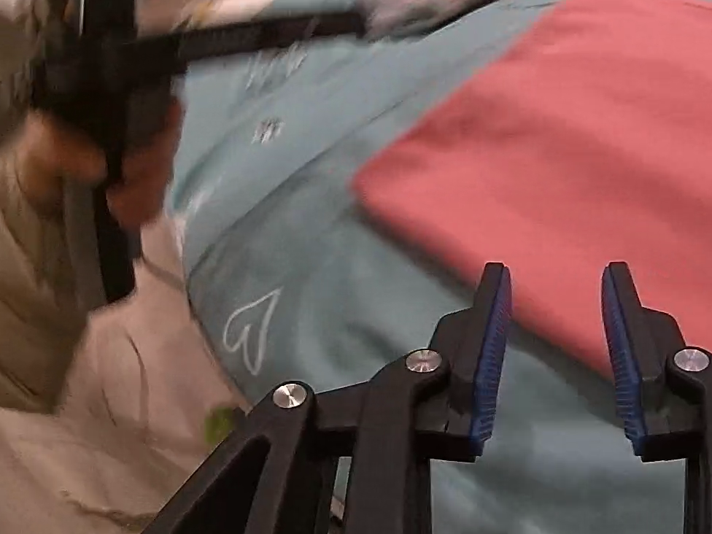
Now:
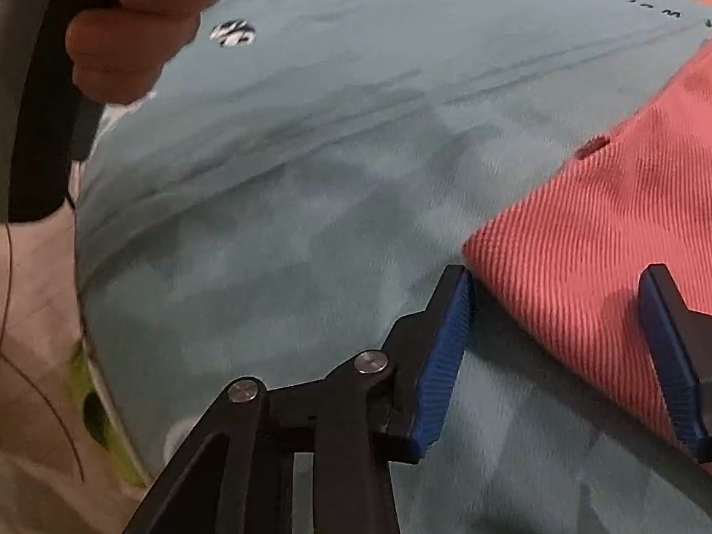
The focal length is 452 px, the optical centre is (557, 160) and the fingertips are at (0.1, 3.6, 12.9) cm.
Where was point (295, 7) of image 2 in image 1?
[305, 99]
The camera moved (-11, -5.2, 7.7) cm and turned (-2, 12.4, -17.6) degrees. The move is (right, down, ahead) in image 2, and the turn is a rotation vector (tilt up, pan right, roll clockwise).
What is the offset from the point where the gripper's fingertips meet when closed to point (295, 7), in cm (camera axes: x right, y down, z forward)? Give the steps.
Same point in image 1: (305, 99)
Lens distortion: significant, but it mostly cancels in the depth
With the camera's turn undone = (305, 99) rotated by (2, -12.4, 17.6) degrees = (196, -31)
Shift in x = 196 - 295 = -99 px
Pixels from centre = 196 - 557 = -361 px
Depth = (focal length * move right - pixels from centre * move ahead) / shift = (452 * (-11) - (-361) * 7.7) / (-99) = (-4972 - (-2779.7)) / (-99) = -2192.3 / (-99) = 22.1 cm
Right of the camera ≈ -15.4 cm
Down from the camera ≈ -9.0 cm
From the fingertips = (right, down, depth) - fingertips = (-15.4, -9.0, 22.1) - (0.1, 3.6, 12.9) = (-15.5, -12.6, 9.2) cm
Between the fingers? no
